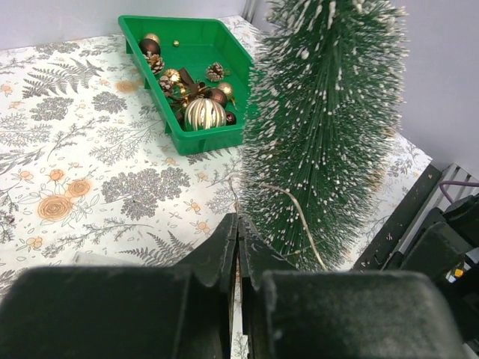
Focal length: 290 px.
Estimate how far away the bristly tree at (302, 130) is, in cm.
16.8
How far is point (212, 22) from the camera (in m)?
0.709
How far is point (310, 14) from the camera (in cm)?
12.5
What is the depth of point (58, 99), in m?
0.504
